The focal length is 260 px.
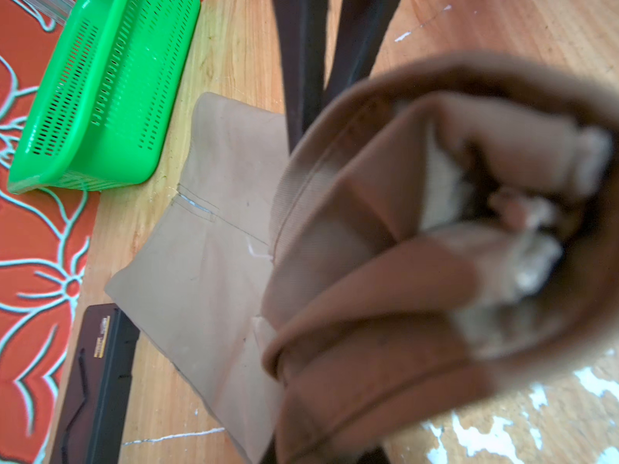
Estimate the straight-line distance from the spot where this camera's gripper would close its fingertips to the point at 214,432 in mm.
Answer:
172

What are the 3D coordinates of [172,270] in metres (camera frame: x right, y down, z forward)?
(-0.146, 0.039, 0.295)

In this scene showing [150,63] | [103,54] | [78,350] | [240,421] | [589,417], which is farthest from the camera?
[150,63]

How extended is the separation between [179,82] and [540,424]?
50.1 cm

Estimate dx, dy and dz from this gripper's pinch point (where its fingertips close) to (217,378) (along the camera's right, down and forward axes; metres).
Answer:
(-0.082, 0.064, 0.126)

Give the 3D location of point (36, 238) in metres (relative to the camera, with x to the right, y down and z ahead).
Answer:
(-0.409, 0.008, 0.431)

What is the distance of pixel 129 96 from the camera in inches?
13.01

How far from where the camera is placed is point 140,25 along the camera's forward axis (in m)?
0.34

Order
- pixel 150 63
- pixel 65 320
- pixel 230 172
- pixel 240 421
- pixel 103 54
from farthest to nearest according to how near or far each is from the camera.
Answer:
pixel 65 320
pixel 150 63
pixel 103 54
pixel 230 172
pixel 240 421

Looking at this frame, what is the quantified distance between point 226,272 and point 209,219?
65 millimetres

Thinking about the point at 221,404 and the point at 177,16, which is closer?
the point at 221,404

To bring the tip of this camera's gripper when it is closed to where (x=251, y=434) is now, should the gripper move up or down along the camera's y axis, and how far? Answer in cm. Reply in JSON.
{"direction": "down", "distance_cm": 8.2}

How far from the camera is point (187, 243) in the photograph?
292 mm

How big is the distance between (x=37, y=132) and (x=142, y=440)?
0.46 m

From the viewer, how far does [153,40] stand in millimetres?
354

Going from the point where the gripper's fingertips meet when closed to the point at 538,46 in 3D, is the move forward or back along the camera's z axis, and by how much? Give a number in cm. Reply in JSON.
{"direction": "forward", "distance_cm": 3.9}

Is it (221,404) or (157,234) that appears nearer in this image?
(221,404)

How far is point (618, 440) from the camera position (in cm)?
9.3

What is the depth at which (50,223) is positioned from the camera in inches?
17.56

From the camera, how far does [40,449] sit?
388mm

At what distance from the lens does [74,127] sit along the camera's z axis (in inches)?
10.97

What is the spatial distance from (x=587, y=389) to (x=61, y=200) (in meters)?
0.64

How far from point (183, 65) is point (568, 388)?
0.51 meters

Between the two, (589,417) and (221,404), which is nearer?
(589,417)

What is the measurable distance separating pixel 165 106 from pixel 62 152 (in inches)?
5.36

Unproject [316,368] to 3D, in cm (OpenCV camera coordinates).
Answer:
(0.2, 3.4, 7.1)

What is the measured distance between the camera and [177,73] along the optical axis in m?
0.39
